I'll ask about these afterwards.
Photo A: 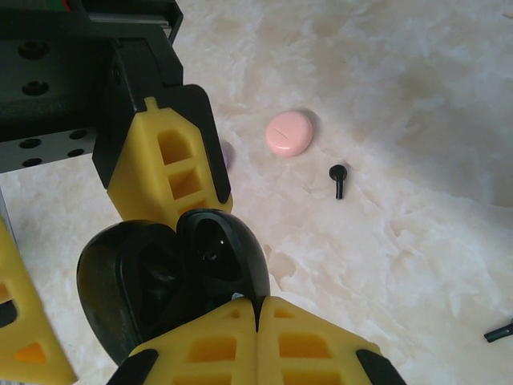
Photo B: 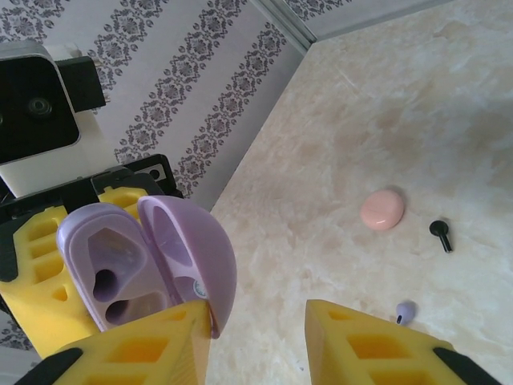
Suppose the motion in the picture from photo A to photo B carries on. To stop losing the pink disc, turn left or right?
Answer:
right
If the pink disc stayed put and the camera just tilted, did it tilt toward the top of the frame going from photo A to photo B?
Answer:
yes
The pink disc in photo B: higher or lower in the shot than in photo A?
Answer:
lower
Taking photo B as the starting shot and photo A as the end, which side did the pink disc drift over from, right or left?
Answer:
right
